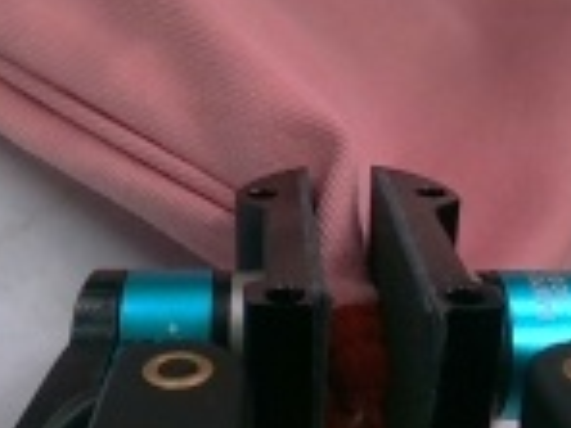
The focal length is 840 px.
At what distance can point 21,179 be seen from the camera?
0.13 m

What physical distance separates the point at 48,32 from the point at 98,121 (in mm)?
16

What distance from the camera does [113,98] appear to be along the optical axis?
4.41 inches

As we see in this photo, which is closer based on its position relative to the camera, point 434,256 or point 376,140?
point 434,256

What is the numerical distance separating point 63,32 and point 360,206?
0.05 m

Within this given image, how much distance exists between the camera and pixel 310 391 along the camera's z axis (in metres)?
0.08

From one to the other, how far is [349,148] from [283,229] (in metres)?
0.03

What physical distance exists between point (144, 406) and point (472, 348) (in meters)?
0.03

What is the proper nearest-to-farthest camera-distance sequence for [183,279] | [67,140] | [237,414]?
[237,414] < [183,279] < [67,140]

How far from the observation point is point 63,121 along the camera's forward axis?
0.12 m

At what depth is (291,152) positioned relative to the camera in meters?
0.11

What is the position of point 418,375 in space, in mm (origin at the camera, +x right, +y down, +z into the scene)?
(13, 16, 81)

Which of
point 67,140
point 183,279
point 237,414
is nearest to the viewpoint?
point 237,414

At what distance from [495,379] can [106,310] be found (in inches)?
1.48

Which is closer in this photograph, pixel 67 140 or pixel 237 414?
pixel 237 414

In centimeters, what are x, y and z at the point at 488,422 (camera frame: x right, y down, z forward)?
(1.9, 2.0, 7.9)

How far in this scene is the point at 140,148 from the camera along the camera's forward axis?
11.0 cm

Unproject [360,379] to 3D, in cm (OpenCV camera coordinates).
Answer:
(0.8, 1.9, 9.5)

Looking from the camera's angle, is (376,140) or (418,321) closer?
(418,321)

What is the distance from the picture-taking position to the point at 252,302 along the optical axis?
75 mm

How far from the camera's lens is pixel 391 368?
0.09m

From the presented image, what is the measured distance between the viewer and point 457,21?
164mm

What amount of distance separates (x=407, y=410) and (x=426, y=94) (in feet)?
0.25
